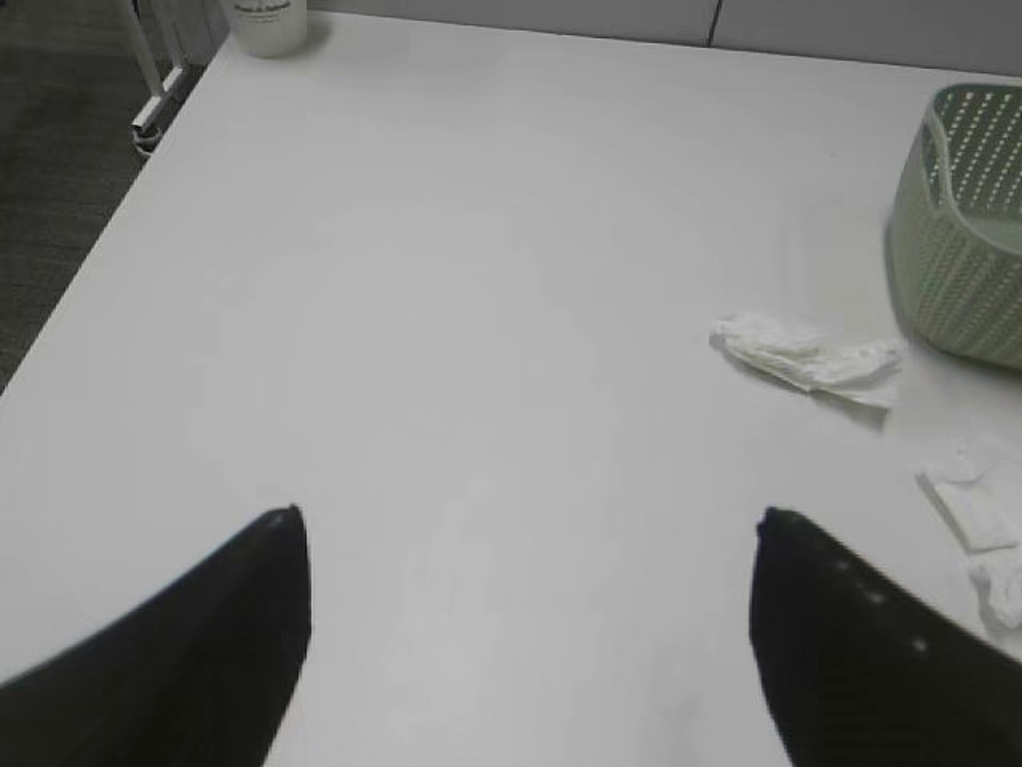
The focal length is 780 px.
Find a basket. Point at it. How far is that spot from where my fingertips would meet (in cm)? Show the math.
Where the fingertips would meet: pixel (530, 573), depth ≈ 12.0 cm
Basket: pixel (955, 224), depth ≈ 38.8 cm
Ahead = object depth - fingertip depth = 38.8 - 12.0 = 26.8 cm
Right of the fingertips ≈ 21.4 cm
Down from the fingertips ≈ -9.9 cm
Distance = √(ahead² + right² + down²) = √(26.8² + 21.4² + (-9.9)²) = 35.7 cm
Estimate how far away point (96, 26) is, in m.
1.71
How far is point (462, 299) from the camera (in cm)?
46.8
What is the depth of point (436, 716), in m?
0.33
